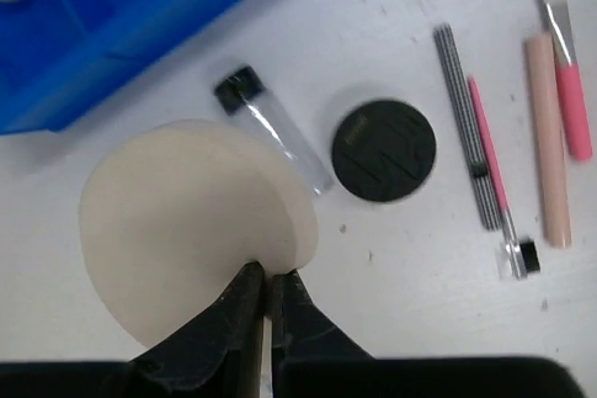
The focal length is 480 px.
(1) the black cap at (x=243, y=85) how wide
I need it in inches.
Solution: roughly 0.7 in
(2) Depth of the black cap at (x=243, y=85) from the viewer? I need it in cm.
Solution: roughly 28.5 cm
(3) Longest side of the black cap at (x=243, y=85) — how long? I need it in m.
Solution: roughly 0.027 m
